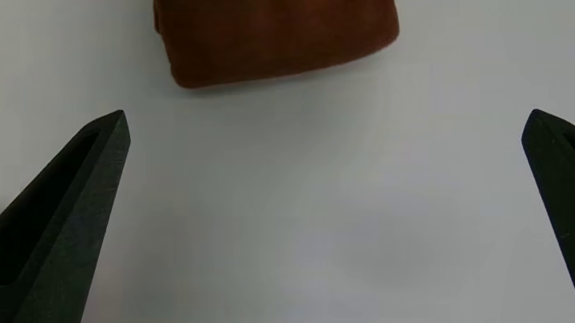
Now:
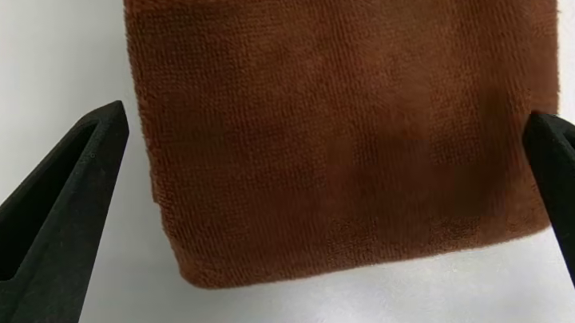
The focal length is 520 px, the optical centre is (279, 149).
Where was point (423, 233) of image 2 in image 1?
[316, 38]
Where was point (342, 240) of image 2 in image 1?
[267, 43]
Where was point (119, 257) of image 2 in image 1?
[136, 88]
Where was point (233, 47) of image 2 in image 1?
out of view
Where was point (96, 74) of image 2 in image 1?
out of view
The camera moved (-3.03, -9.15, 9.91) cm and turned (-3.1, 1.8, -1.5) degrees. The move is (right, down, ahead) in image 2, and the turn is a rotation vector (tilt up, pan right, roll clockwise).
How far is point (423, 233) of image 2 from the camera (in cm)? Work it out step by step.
Same point in image 1: (316, 38)
Lens distortion: small
With the camera's turn undone = (316, 38) rotated by (3.1, -1.8, 1.5) degrees = (303, 9)
Parallax in y = 9 - 233 = -224 px
Pixels from centre = 9 - 149 = -140 px
Depth = (focal length * move down - pixels from centre * move ahead) / parallax = (520 * (-9.15) - (-140) * 9.91) / (-224) = (-4758 - (-1387.4)) / (-224) = -3370.6 / (-224) = 15.0 cm
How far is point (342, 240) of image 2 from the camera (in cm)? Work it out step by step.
Same point in image 1: (267, 43)
Lens distortion: small
With the camera's turn undone = (267, 43) rotated by (3.1, -1.8, 1.5) degrees = (254, 13)
Parallax in y = 13 - 240 = -227 px
Pixels from centre = 13 - 149 = -136 px
Depth = (focal length * move down - pixels from centre * move ahead) / parallax = (520 * (-9.15) - (-136) * 9.91) / (-227) = (-4758 - (-1347.76)) / (-227) = -3410.24 / (-227) = 15.0 cm
